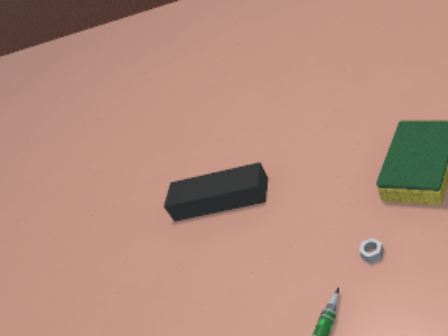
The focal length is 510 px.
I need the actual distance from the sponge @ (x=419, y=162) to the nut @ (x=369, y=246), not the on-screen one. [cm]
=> about 9.7 centimeters
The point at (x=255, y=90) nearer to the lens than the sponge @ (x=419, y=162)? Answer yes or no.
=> no
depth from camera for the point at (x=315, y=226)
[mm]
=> about 501 millimeters
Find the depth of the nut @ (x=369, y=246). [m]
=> about 0.448 meters
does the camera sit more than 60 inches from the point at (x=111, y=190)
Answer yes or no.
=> no
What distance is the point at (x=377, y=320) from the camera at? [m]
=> about 0.395 meters
